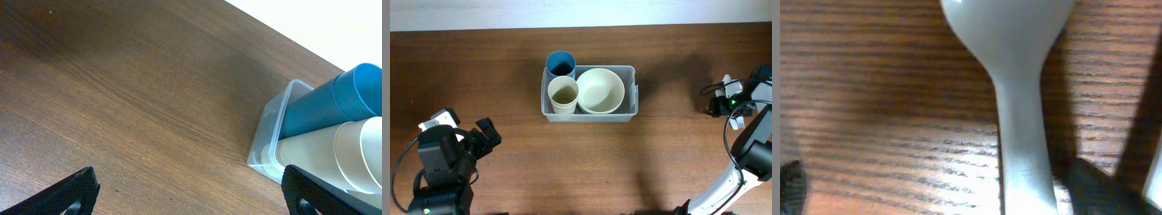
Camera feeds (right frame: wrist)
My fingers reach the white spoon at (1010,4) once I move 1.9 centimeters right, 5.5 centimeters up and 0.1 centimeters back.
